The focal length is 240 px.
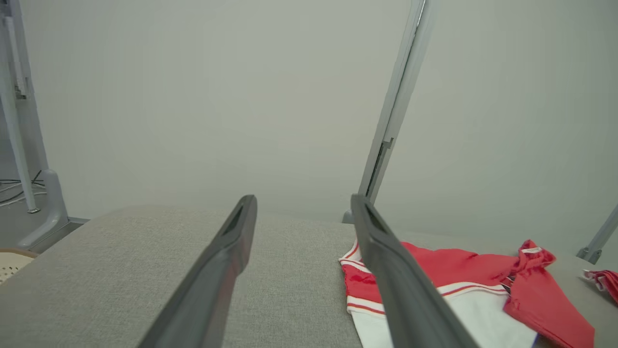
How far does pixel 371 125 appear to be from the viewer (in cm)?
70.2

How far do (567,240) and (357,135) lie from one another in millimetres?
997

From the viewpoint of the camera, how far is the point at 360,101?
0.67 metres

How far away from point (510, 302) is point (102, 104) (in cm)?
96.4

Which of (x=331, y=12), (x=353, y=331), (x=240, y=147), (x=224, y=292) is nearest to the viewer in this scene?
(x=224, y=292)

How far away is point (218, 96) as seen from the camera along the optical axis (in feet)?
2.12

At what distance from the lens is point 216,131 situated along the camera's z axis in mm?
679

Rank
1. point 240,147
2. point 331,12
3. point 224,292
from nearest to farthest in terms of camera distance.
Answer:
1. point 224,292
2. point 331,12
3. point 240,147

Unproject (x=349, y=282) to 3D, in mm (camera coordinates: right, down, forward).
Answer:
(51, 120, 292)

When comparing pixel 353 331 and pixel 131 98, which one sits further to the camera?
pixel 131 98

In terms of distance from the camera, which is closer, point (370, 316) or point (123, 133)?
point (370, 316)

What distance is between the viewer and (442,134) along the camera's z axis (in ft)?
2.36

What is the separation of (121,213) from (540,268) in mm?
723

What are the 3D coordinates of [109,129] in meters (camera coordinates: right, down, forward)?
(-0.571, -0.160, 0.656)

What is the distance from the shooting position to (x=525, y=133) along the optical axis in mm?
729

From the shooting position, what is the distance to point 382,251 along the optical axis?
0.07 metres

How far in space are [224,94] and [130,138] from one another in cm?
30.9

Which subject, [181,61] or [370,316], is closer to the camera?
[370,316]

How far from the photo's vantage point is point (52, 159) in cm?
67.5

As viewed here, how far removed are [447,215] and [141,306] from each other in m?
0.89

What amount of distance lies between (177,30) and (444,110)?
2.504ft

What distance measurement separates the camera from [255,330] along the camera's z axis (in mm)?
228

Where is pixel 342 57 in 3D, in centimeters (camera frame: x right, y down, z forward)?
(8.9, -34.5, 62.8)
